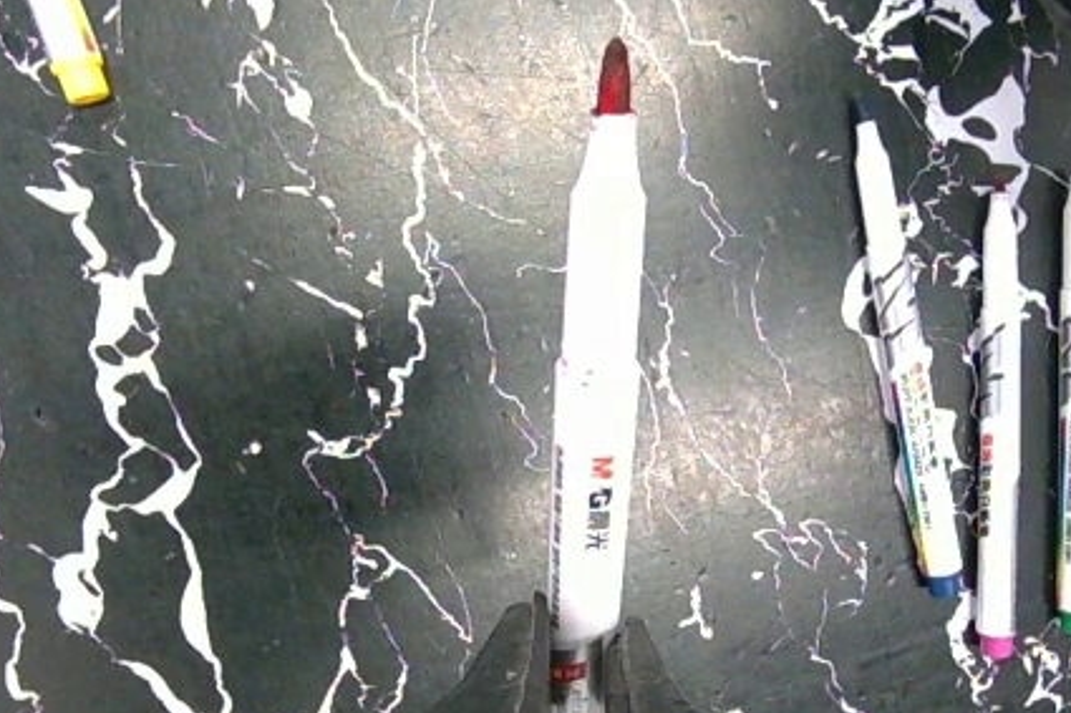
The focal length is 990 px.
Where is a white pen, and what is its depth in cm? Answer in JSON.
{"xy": [999, 311], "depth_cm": 25.8}
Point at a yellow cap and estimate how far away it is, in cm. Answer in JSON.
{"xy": [81, 76], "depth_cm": 21.0}
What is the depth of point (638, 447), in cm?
25.9
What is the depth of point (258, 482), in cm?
24.6
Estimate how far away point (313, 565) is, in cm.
25.3
